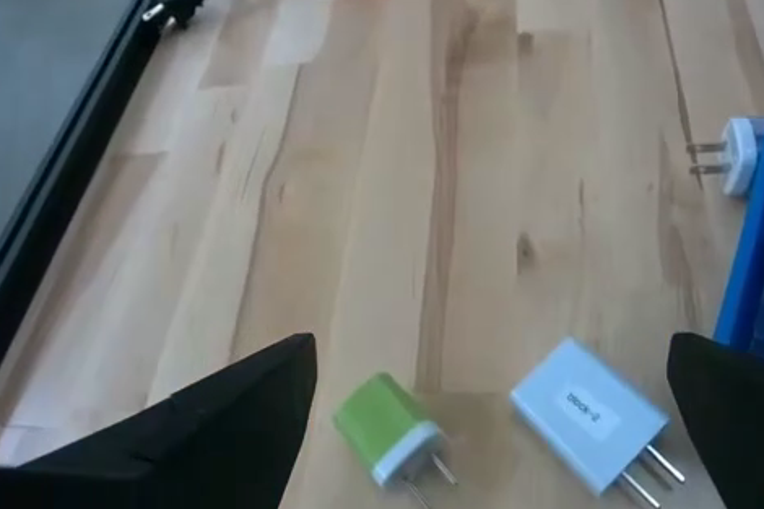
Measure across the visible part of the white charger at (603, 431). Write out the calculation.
Actual size ≈ 3.5 cm
Edge pixels: (569, 466), (639, 396)
Apparent size = √((639 − 569)² + (466 − 396)²) = 99 px
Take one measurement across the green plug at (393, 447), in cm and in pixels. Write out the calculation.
Actual size ≈ 2.8 cm
Edge pixels: (368, 469), (428, 419)
Apparent size = √((428 − 368)² + (469 − 419)²) = 78 px
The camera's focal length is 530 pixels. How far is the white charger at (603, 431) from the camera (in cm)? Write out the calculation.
Distance from the camera = focal length × actual size / apparent size = 530 × 3.5 / 99 = 18.7 cm
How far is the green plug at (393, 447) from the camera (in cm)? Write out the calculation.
Distance from the camera = focal length × actual size / apparent size = 530 × 2.8 / 78 = 19.0 cm
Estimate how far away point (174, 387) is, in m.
0.251
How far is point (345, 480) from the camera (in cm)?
21.5
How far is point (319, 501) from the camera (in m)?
0.213
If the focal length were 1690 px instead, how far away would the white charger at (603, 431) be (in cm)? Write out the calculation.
Distance from the camera = focal length × actual size / apparent size = 1690 × 3.5 / 99 = 59.7 cm
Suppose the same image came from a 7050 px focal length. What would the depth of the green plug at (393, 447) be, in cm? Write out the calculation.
Distance from the camera = focal length × actual size / apparent size = 7050 × 2.8 / 78 = 253.1 cm
